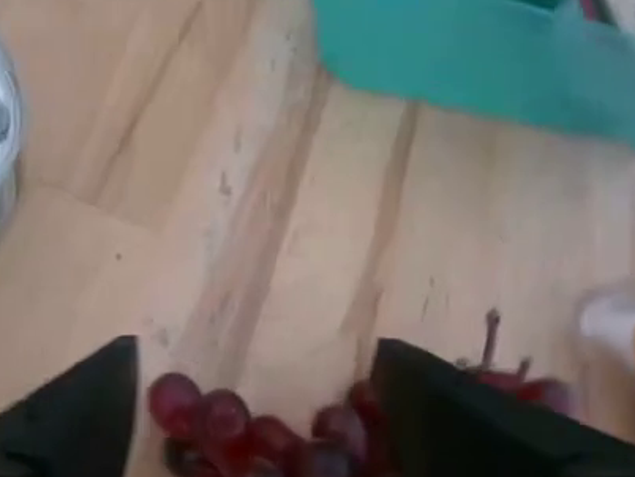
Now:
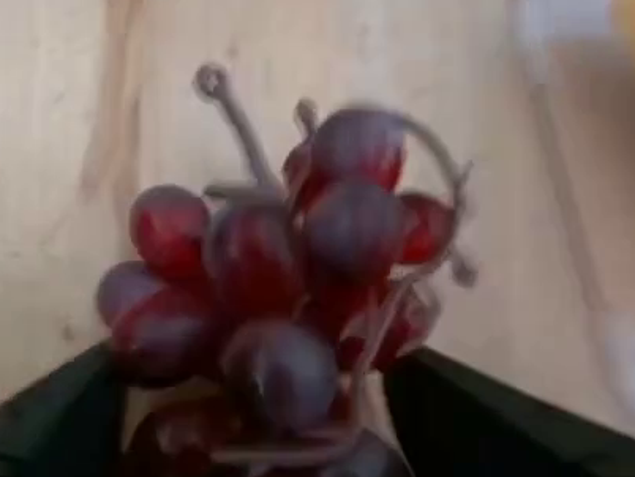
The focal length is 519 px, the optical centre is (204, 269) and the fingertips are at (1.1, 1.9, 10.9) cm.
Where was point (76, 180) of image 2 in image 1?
[338, 324]
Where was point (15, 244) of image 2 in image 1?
[299, 347]
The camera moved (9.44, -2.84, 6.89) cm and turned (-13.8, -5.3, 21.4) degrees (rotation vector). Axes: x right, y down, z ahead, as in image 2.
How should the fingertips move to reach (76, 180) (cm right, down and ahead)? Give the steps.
Same point in image 1: (338, 324)
Lens distortion: small
With the camera's turn undone = (338, 324) rotated by (13.8, 5.3, -21.4) degrees = (380, 136)
Shift in x = 380 − 76 = 304 px
Pixels from centre = 380 − 204 = 176 px
Depth = (focal length × move right − pixels from centre × move ahead) / shift = (519 × 9.44 − 176 × 6.89) / 304 = (4899.36 − 1212.64) / 304 = 3686.72 / 304 = 12.1 cm
Right of the camera = (x − centre x) × depth / focal length = (76 − 204) × 12.1 / 519 = -3.0 cm
Down from the camera = (y − centre y) × depth / focal length = (180 − 269) × 12.1 / 519 = -2.1 cm
Offset = (right, down, depth) − fingertips = (-3.0, -2.1, 12.1) − (1.1, 1.9, 10.9) = (-4.1, -4.0, 1.2) cm
Would the fingertips close on that exact spot? no
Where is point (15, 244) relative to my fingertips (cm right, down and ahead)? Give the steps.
Same point in image 1: (299, 347)
Lens distortion: small
With the camera's turn undone = (299, 347) rotated by (13.8, 5.3, -21.4) degrees = (348, 174)
Shift in x = 348 − 15 = 333 px
Pixels from centre = 348 − 204 = 144 px
Depth = (focal length × move right − pixels from centre × move ahead) / shift = (519 × 9.44 − 144 × 6.89) / 333 = (4899.36 − 992.16) / 333 = 3907.2 / 333 = 11.7 cm
Right of the camera = (x − centre x) × depth / focal length = (15 − 204) × 11.7 / 519 = -4.3 cm
Down from the camera = (y − centre y) × depth / focal length = (244 − 269) × 11.7 / 519 = -0.6 cm
Offset = (right, down, depth) − fingertips = (-4.3, -0.6, 11.7) − (1.1, 1.9, 10.9) = (-5.4, -2.5, 0.8) cm
Would the fingertips close on that exact spot? no
